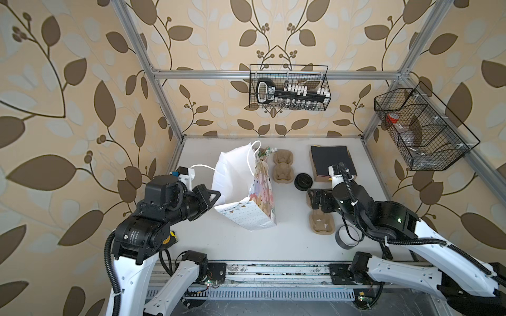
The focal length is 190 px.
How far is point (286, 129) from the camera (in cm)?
122.6
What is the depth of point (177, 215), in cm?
45.5
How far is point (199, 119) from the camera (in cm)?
116.9
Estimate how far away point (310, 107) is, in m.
0.896
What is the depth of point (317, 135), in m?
1.257
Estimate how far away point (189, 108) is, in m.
1.108
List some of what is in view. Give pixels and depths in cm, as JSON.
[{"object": "black socket set rack", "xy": [292, 94], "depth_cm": 85.2}]
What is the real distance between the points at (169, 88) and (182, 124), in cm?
25.4
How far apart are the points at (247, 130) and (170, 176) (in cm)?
80.2
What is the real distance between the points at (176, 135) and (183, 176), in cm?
77.2
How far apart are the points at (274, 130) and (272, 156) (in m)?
0.215
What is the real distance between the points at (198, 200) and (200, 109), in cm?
73.1
